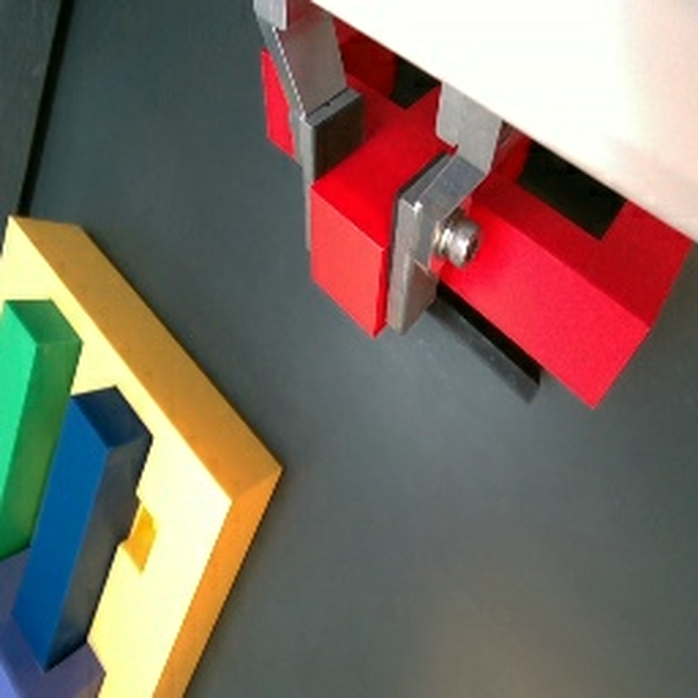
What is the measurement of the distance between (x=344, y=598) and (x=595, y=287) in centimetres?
20.2

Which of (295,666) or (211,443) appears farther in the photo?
(295,666)

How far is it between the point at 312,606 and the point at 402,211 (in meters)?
0.220

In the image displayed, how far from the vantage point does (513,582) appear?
0.219m

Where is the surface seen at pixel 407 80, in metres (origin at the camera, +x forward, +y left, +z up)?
(0.218, -0.034, 0.104)

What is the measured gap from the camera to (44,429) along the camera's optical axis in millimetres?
278

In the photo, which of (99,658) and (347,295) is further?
(99,658)

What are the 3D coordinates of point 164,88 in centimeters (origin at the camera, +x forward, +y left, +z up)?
(29.8, 12.4, 13.9)

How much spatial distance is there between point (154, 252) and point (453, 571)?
259mm

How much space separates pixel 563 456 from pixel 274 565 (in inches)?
7.28

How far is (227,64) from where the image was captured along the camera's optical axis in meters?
0.273

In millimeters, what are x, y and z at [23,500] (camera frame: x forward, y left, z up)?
(290, 218, -77)

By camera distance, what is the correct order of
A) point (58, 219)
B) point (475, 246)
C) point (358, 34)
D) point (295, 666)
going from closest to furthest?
point (475, 246) → point (358, 34) → point (295, 666) → point (58, 219)

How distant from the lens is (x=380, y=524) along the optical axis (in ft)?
0.819

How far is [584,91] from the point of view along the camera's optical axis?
0.062 metres

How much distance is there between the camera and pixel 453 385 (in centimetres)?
22.6

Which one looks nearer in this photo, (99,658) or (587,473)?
(587,473)

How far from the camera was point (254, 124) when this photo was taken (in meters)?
0.268

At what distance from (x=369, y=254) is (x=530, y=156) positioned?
10.6 centimetres

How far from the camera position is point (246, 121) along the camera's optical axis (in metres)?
0.270

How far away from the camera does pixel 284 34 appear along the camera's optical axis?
12.2 centimetres

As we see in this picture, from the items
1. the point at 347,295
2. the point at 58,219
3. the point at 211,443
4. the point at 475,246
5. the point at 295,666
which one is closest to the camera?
the point at 475,246

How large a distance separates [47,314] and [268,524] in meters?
0.174
